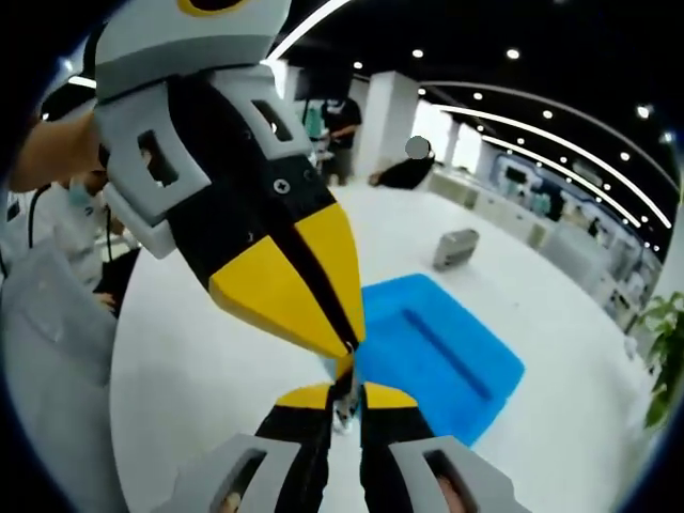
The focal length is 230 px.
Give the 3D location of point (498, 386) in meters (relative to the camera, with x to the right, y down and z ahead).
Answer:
(0.150, 0.114, 0.162)

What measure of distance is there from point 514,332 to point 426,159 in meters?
1.693

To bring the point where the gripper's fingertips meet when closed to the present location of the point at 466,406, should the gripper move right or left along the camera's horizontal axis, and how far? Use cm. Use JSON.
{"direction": "right", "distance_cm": 11.6}

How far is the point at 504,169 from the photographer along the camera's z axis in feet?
12.590

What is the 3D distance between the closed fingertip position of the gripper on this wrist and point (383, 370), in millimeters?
72

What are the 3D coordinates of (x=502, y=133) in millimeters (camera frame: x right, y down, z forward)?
(3769, -3287, 3660)

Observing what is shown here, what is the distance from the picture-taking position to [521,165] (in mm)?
3461

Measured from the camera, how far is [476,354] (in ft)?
0.651

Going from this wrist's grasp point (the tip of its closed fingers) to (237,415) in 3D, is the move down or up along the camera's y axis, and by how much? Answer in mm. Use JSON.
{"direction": "down", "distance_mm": 58}

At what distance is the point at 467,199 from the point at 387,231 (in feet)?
9.136

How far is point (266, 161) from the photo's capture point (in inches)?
2.57

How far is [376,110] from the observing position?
3.135m

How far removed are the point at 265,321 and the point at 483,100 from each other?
5.077 metres

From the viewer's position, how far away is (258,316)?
58 millimetres

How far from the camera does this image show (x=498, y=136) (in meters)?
3.892

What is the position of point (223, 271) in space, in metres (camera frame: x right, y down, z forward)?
(-0.031, 0.001, 0.052)

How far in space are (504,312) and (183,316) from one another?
477 millimetres

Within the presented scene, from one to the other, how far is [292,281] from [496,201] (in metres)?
2.798

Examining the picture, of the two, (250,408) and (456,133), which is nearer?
(250,408)

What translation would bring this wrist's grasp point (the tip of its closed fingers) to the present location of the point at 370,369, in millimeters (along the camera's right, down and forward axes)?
(18, 28, 64)

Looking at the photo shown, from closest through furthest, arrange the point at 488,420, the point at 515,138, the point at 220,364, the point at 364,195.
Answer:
the point at 488,420
the point at 220,364
the point at 364,195
the point at 515,138

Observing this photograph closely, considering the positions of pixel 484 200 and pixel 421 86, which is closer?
pixel 484 200

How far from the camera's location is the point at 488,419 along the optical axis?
0.115 meters

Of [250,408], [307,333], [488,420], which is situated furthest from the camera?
[250,408]

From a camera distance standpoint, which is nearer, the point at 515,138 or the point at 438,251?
the point at 438,251

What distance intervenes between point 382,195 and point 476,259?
1.414ft

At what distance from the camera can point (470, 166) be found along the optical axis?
455.7 centimetres
